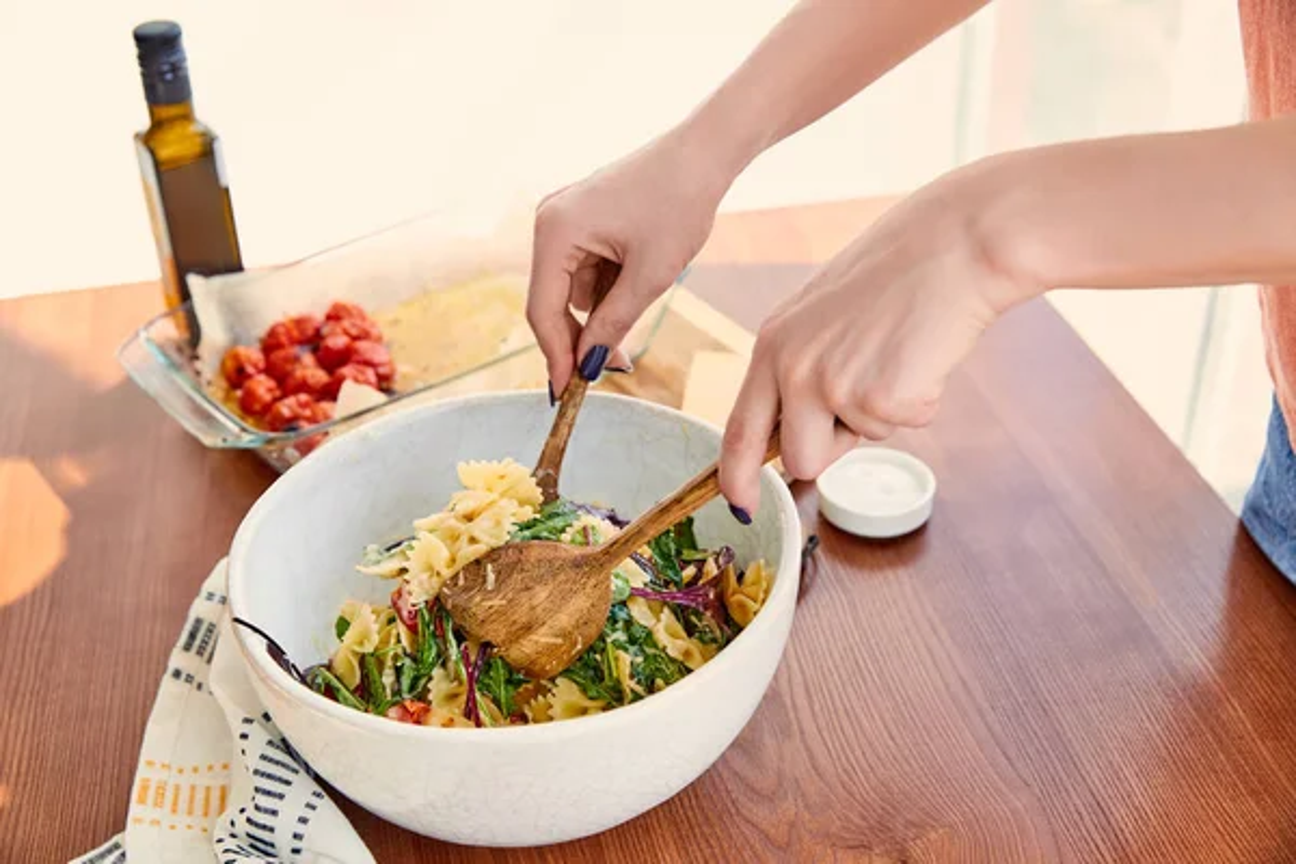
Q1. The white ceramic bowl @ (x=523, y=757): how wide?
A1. 26.9 centimeters

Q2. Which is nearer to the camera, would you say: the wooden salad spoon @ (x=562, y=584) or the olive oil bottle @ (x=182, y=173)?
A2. the wooden salad spoon

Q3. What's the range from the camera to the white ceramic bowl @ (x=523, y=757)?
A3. 96.8 centimeters

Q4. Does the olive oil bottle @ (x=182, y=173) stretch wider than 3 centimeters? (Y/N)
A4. Y

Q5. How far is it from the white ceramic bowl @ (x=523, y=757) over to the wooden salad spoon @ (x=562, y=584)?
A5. 11.9 centimeters

